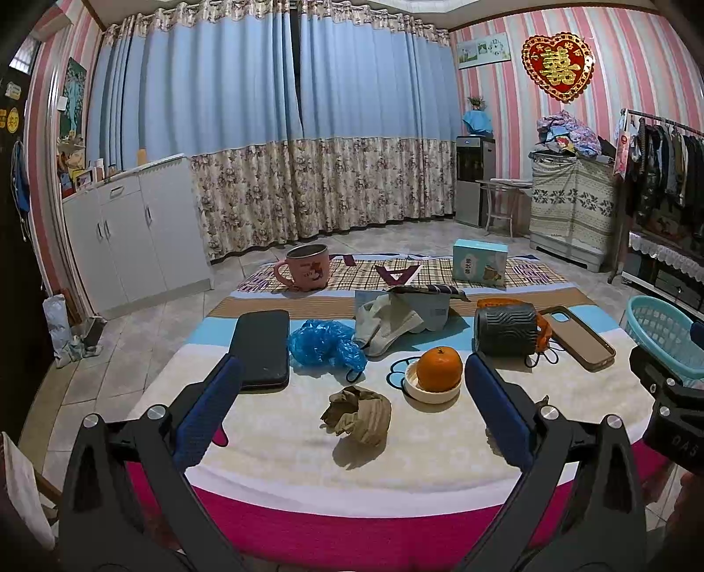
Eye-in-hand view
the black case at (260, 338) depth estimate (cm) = 34.1
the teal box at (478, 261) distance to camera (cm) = 47.6
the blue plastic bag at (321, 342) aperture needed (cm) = 5.2
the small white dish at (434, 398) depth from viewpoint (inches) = 9.3
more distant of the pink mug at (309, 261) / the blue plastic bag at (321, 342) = pink mug
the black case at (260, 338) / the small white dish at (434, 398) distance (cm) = 22.9
